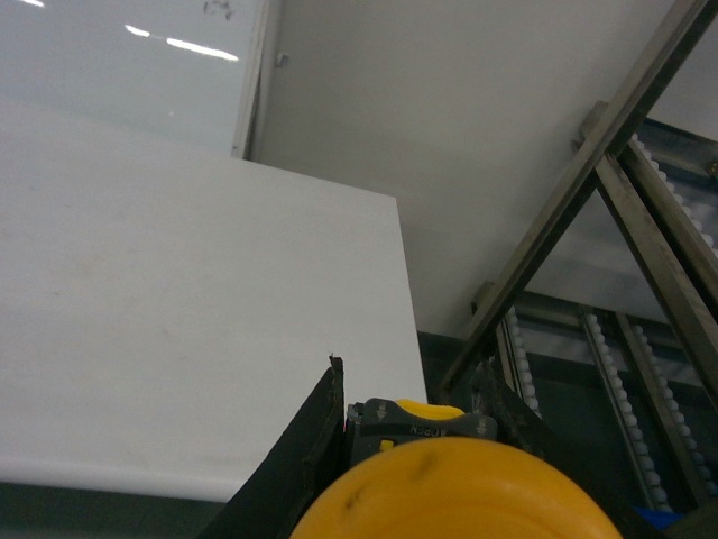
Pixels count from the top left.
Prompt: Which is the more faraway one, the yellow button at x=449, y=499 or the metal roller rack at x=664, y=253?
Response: the metal roller rack

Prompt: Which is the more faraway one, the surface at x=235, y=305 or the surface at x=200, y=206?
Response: the surface at x=200, y=206

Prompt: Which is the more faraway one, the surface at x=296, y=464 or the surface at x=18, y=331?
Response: the surface at x=18, y=331

